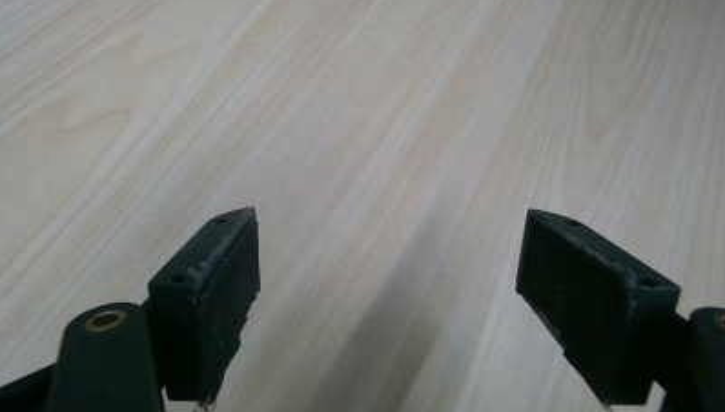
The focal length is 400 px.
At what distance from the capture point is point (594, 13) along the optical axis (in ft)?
0.694

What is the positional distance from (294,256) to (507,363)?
0.080 meters

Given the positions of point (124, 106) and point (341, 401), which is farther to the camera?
point (124, 106)

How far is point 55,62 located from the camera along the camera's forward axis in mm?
154

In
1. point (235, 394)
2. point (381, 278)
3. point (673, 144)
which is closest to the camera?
point (235, 394)

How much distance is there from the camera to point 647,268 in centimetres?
7.0

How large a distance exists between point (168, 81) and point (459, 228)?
0.129 m

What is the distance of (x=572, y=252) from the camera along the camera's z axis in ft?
0.260

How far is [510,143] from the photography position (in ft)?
0.555

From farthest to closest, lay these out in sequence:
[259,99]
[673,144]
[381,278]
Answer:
[673,144]
[259,99]
[381,278]

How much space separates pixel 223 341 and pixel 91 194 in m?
0.099

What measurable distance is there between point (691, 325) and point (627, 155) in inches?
5.28

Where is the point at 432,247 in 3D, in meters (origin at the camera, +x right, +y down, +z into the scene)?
(0.026, 0.015, 0.145)

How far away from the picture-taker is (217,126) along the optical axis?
0.501 feet

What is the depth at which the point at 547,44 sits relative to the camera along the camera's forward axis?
19.7 centimetres

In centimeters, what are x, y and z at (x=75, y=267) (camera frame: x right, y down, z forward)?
(-9.3, 2.0, 12.5)

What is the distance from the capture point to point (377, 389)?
0.123 meters

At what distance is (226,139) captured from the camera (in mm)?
151

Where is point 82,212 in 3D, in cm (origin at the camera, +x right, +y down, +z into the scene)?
(-9.5, 0.2, 13.2)

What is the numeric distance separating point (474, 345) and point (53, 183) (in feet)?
0.509

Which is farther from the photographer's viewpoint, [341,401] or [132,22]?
[132,22]

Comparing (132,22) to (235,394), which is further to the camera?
(132,22)

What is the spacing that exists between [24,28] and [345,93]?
133 mm
